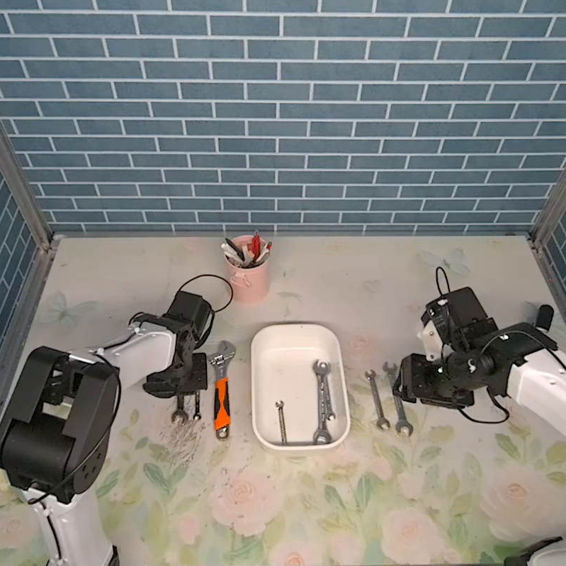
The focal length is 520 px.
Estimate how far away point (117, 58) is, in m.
0.94
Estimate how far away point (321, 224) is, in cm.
124.7
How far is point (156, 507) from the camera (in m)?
0.85
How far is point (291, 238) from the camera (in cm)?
123.4
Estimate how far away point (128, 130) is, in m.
1.05
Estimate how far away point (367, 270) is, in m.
1.17
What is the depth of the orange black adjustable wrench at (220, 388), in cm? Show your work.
Physical size: about 18.6 cm
Edge pixels: (218, 435), (223, 340)
Apparent size = sqrt((223 - 218)^2 + (435 - 340)^2) = 95 px
Distance from the camera = focal length * physical size / apparent size = 520 * 18.6 / 95 = 101.8 cm
